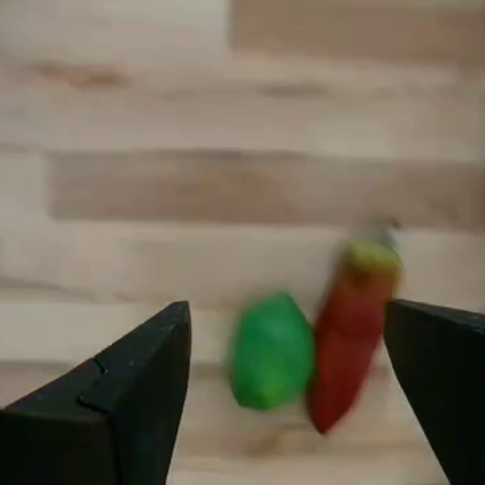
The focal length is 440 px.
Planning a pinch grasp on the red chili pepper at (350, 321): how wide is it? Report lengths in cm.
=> Maybe 3.7 cm.
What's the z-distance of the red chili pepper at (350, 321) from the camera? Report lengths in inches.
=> Estimated at 9.7 in.
